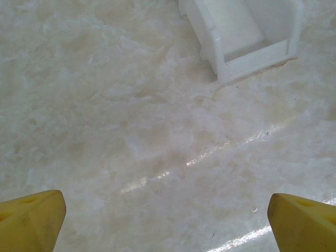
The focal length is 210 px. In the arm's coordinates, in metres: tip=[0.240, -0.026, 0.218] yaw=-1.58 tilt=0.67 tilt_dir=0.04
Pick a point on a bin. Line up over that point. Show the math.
Bin: at (210, 37)
Where the gripper would land: (171, 183)
Gap right in the picture ≈ 0.048 m
Gap up in the picture ≈ 0.179 m
Picture right, in the arm's axes = (cos(yaw), sin(yaw)) = (cos(-1.58), sin(-1.58)) = (-0.009, -1.000)
Picture up, in the arm's axes = (-sin(yaw), cos(yaw)) = (1.000, -0.009)
Move = gap right × picture right + gap up × picture up = 0.048 × (-0.009, -1.000) + 0.179 × (1.000, -0.009) = (0.179, -0.050) m
New position = tip + move = (0.240, -0.026) + (0.179, -0.050) = (0.419, -0.076) m
Distance to move = √(0.179² + (-0.050)²) = 0.186 m
Lined up already (within 0.02 m)? 0.186 ≥ 0.02, so no
